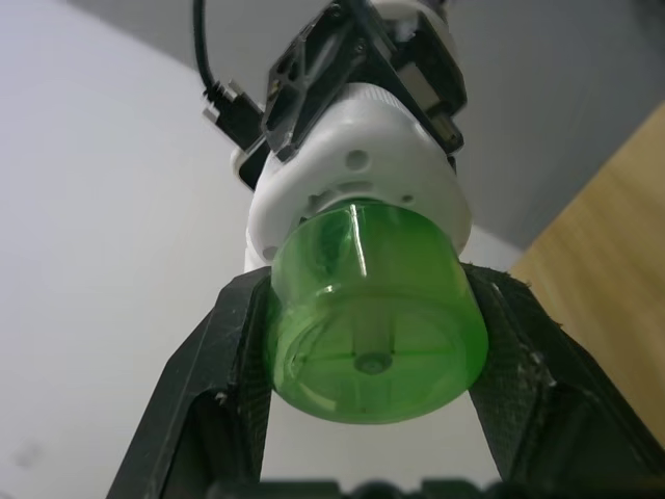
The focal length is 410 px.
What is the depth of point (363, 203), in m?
0.091
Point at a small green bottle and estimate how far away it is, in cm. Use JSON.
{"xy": [377, 335], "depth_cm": 7.2}
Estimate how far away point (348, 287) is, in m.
0.068
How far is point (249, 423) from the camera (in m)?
0.067
